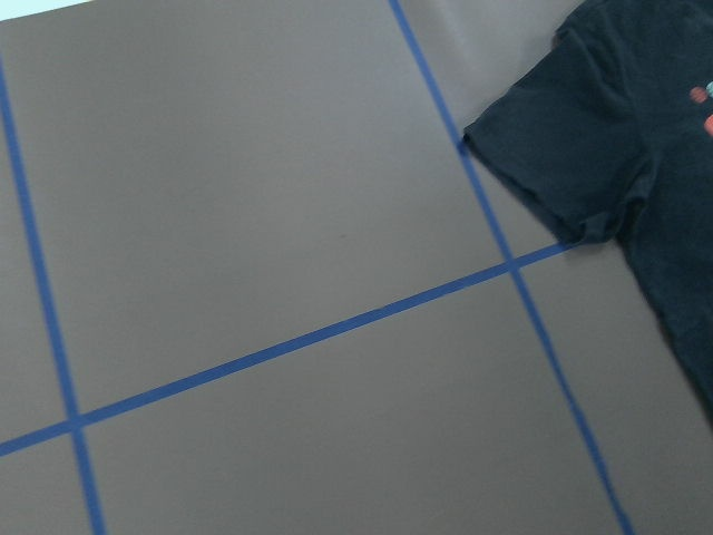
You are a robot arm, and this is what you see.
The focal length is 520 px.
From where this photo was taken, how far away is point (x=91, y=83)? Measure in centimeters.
48.3 cm
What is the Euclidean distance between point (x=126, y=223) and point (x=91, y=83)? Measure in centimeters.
14.5 cm
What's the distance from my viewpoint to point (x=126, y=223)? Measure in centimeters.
45.4 cm
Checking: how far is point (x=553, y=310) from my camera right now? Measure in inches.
19.3 in
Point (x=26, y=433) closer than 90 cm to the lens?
yes
